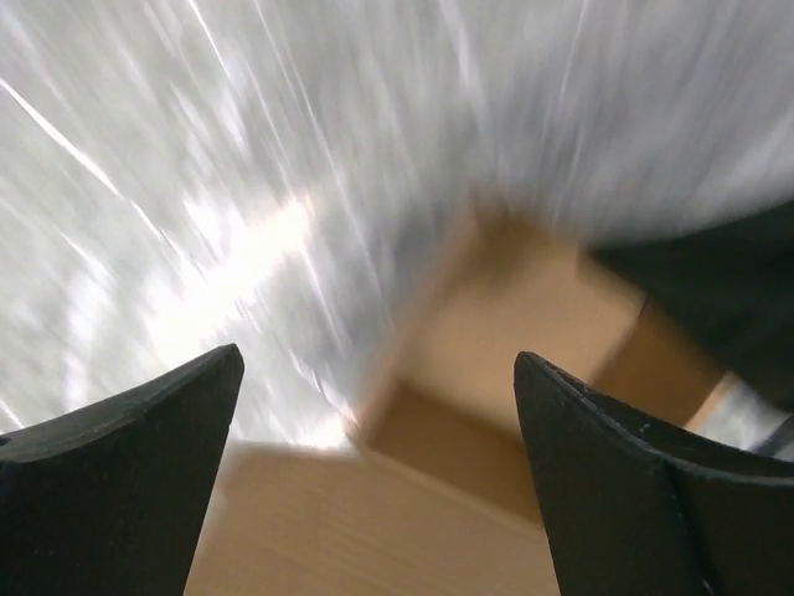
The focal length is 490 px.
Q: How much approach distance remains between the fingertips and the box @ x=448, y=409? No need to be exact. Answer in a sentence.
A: The fingertips would draw even with the box @ x=448, y=409 after a forward move of 4 centimeters.
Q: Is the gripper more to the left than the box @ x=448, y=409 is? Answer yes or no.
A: yes
